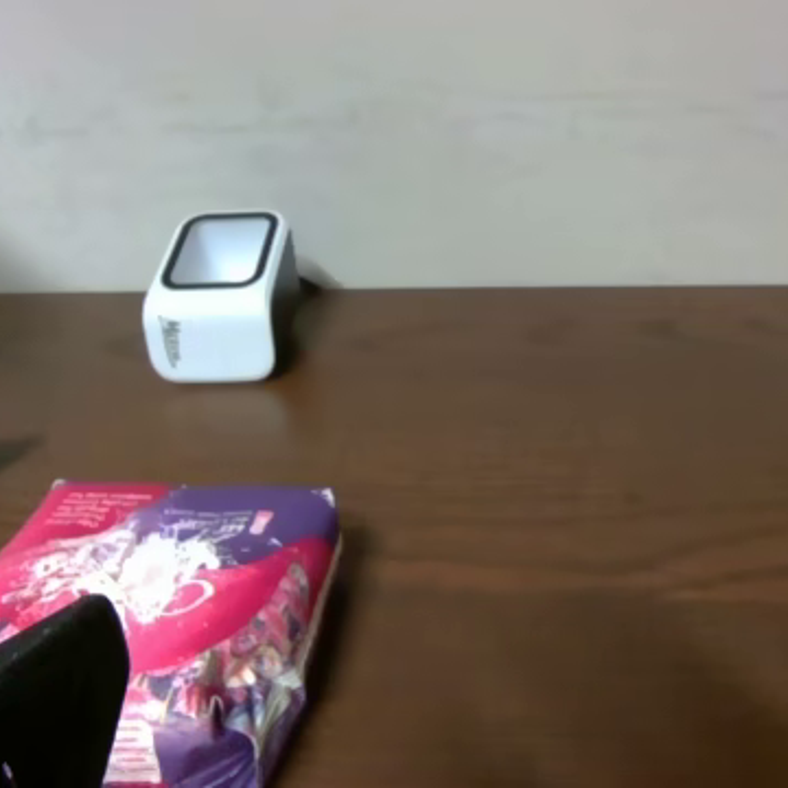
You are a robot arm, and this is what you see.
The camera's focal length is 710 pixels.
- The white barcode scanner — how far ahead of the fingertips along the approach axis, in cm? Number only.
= 38.1
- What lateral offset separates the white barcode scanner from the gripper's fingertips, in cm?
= left by 16.4
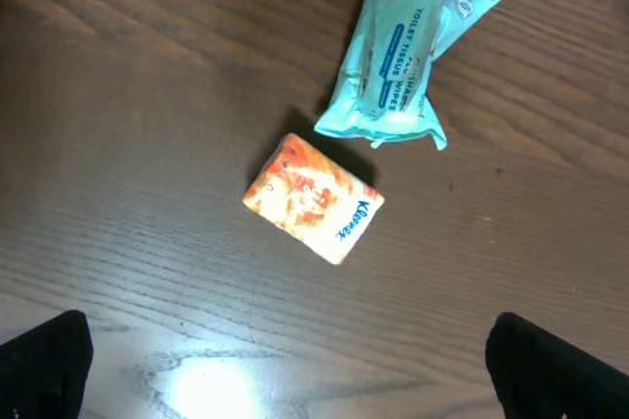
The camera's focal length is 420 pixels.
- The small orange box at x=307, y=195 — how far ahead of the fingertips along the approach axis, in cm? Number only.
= 15.7
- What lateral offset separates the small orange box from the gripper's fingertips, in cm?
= right by 1.3
